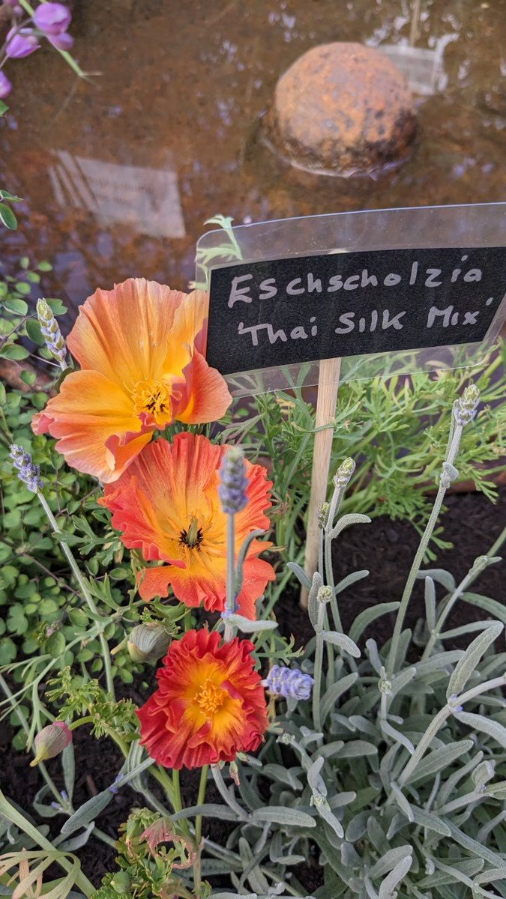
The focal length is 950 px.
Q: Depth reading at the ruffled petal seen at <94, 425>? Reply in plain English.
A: I'd estimate 0.344 m.
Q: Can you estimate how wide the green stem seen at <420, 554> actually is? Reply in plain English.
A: Best guess: 0.003 m.
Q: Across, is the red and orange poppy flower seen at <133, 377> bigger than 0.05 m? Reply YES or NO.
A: YES
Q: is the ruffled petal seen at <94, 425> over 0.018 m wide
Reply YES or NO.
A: YES
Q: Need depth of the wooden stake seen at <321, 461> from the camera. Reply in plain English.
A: Estimated at 0.394 m.
